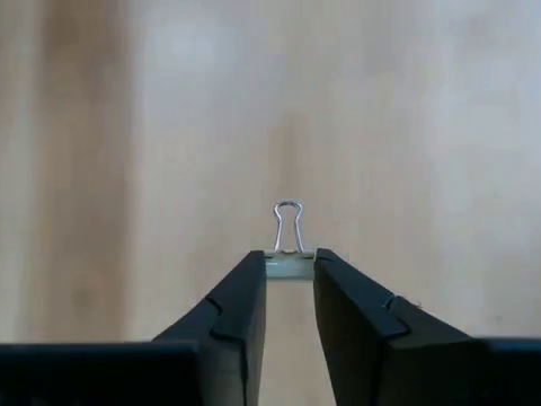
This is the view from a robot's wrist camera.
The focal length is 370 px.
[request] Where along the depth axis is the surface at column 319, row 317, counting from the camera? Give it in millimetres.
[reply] 96mm
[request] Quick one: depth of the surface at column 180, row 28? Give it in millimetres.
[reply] 155mm
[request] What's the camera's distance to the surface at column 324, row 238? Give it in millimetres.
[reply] 154mm
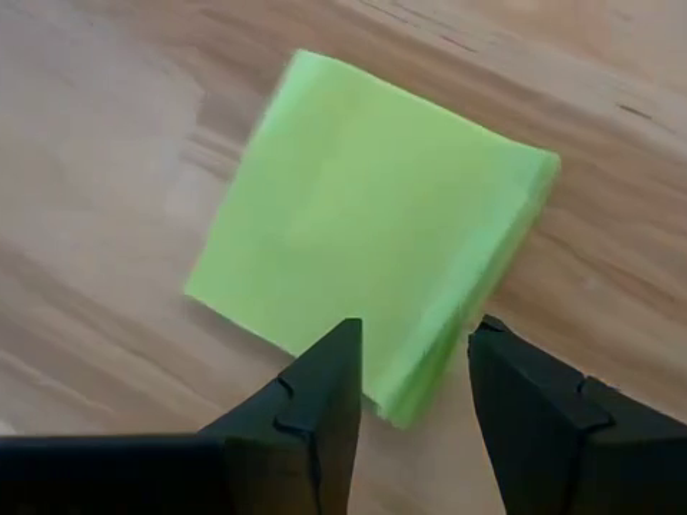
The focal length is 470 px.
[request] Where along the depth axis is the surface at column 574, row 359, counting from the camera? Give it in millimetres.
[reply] 117mm
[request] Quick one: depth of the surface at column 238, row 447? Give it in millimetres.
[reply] 36mm
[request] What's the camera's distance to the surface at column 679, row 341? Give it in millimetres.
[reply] 111mm
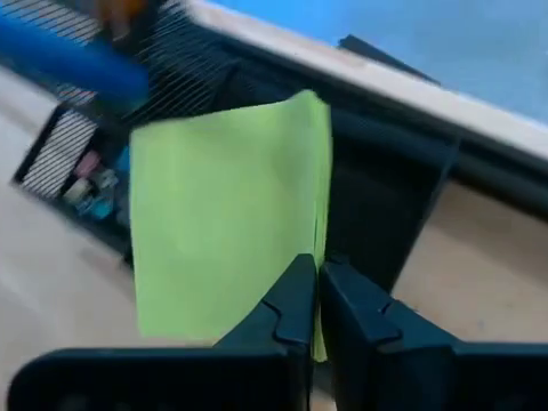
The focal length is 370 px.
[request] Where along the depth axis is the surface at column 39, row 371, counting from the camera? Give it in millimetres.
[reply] 35mm
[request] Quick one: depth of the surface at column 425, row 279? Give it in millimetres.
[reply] 171mm
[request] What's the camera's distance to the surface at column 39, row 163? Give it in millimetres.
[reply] 259mm
